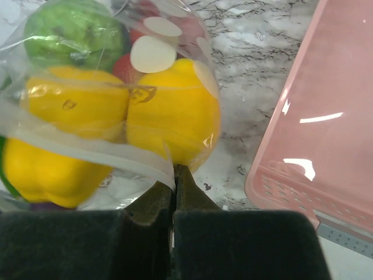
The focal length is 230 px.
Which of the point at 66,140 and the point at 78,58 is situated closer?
the point at 66,140

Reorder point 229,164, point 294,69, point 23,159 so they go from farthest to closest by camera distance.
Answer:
point 229,164 > point 294,69 > point 23,159

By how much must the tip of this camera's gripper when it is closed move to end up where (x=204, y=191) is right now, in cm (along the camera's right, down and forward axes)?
(2.6, 4.1, 13.4)

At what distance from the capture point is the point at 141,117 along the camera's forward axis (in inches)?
5.20

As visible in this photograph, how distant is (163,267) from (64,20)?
6.86 inches

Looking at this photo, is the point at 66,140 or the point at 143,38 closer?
the point at 66,140

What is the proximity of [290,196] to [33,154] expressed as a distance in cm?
21.1

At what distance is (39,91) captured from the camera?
0.134 meters

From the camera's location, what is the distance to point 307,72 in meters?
0.241

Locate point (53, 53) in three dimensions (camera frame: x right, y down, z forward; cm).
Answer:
(-9.3, -6.0, 15.5)

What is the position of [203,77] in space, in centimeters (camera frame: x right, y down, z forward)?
(1.0, -4.1, 14.5)

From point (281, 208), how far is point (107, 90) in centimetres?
15.5

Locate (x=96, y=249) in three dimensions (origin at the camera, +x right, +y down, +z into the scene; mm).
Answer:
(-12, 14, 30)

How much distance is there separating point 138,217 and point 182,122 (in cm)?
7.4

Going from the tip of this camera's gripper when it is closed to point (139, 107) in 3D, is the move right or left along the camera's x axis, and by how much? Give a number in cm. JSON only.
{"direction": "left", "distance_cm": 2.2}

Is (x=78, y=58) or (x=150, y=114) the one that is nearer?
(x=150, y=114)

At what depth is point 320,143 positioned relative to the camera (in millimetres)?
246

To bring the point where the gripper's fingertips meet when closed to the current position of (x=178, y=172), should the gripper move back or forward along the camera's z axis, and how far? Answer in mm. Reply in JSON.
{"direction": "back", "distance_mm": 19}

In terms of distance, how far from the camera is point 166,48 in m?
0.148

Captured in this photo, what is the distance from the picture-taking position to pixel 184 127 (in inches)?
5.27

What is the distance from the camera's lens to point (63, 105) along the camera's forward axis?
13.1cm

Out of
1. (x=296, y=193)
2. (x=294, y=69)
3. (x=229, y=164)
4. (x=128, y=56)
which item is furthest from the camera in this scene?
(x=229, y=164)

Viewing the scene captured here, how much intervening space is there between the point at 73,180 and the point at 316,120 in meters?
0.238

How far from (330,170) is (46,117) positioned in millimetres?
268

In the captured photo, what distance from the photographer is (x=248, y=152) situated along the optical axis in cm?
26.6

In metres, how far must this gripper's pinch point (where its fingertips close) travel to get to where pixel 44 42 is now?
0.129

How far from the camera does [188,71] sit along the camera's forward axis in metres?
0.141
